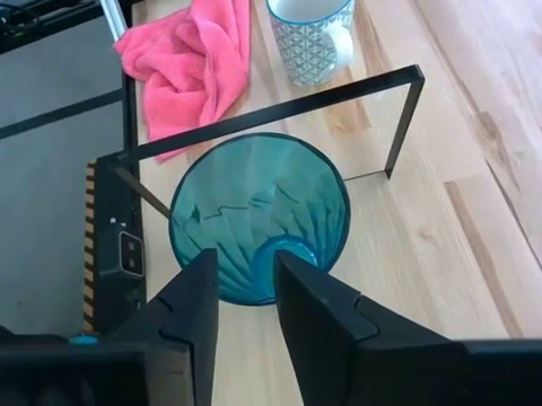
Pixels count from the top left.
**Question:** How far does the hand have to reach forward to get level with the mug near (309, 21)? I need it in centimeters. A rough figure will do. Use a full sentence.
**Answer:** The axial distance from the jaws to the mug near (309, 21) is 28 cm.

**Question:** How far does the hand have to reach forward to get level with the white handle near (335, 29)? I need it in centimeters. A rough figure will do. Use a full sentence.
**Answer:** The axial distance from the jaws to the white handle near (335, 29) is 28 cm.

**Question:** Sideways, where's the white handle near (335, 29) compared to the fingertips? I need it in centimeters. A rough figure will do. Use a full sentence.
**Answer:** The left/right displacement of the white handle near (335, 29) relative to the tool tip is 10 cm to the right.

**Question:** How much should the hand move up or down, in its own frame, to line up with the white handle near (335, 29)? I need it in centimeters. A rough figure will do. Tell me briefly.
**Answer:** It's 9 cm up.

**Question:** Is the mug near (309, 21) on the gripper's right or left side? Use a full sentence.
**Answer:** To line up with the mug near (309, 21), the gripper must shift right.

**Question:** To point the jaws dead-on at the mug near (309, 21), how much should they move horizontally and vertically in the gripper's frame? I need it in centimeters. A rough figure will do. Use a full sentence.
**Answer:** Move the gripper 7 cm to the right and 9 cm up.

